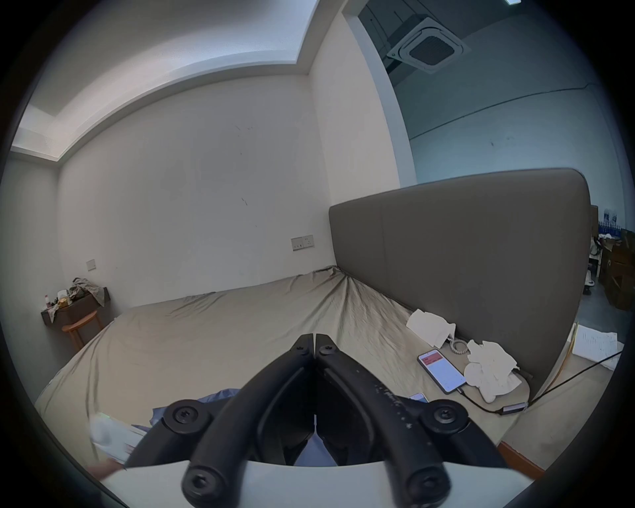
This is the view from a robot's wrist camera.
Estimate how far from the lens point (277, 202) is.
About 138.6 centimeters

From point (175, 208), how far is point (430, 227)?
About 161.9 centimeters

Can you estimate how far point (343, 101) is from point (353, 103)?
About 13.5 centimeters

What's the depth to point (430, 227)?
About 52.7 centimeters

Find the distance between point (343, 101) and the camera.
About 90.8 centimeters

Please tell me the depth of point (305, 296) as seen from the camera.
About 107.3 centimeters

